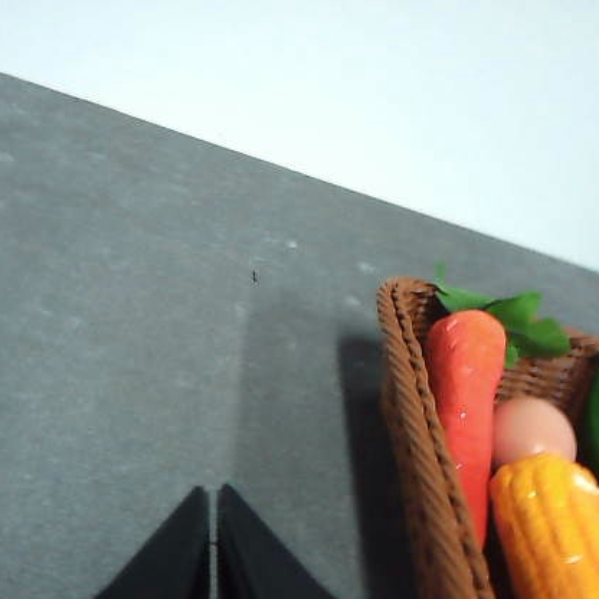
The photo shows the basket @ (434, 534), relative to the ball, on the left.
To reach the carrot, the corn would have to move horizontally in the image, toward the left.
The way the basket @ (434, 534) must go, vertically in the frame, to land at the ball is up.
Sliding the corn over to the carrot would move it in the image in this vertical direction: up.
